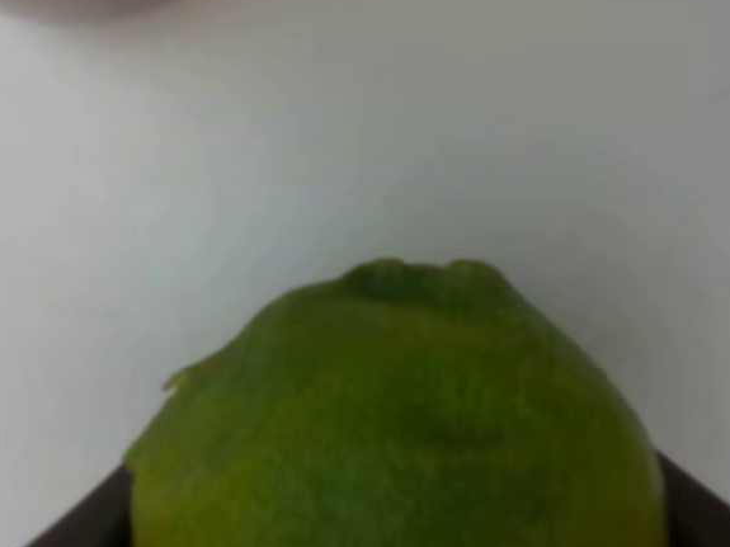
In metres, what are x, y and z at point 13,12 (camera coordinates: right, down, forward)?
(-0.060, -0.045, 0.132)

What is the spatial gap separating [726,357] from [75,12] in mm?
137

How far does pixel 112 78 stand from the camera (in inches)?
5.33

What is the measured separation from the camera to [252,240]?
14.2cm

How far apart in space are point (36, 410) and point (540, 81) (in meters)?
0.11

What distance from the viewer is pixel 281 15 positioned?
13.5 cm

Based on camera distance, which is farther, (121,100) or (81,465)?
(121,100)

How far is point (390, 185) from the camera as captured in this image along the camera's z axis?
14.2cm

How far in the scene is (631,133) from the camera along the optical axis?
0.14m

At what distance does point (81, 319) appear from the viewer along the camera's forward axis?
143 millimetres

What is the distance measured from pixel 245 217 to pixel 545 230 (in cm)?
5.6

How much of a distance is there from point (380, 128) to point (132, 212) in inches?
1.88

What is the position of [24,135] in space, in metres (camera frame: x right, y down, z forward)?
(-0.060, -0.025, 0.137)

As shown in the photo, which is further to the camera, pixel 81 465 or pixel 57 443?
pixel 57 443

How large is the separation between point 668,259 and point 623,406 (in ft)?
0.10

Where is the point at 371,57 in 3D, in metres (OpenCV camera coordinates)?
(0.001, -0.039, 0.137)

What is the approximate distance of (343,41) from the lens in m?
0.14

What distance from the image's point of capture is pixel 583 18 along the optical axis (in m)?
0.14

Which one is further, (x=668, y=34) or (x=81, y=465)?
(x=668, y=34)

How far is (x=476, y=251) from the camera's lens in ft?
0.47

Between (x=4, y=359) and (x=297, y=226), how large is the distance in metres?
0.06
